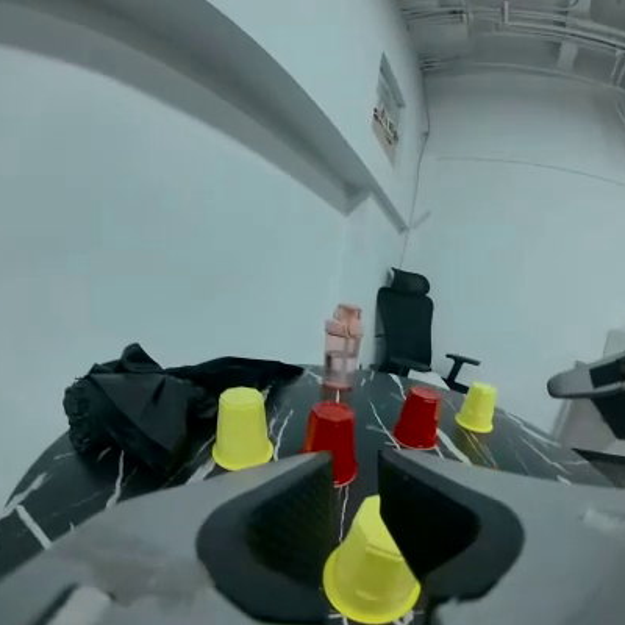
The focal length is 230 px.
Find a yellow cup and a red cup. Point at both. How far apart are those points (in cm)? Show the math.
Yellow cup: pixel (241, 425), depth ≈ 23.4 cm
Red cup: pixel (332, 421), depth ≈ 23.2 cm
Gap across the image ≈ 10.0 cm
Depth gap = 23.4 - 23.2 = 0.2 cm
Straight-line distance = √(gap across the image² + depth gap²) = √(10.0² + 0.2²) = 10.0 cm
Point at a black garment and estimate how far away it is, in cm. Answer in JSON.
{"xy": [133, 407], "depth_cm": 19.3}
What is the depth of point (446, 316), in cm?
165.4
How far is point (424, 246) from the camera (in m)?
1.670
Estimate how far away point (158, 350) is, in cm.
46.9
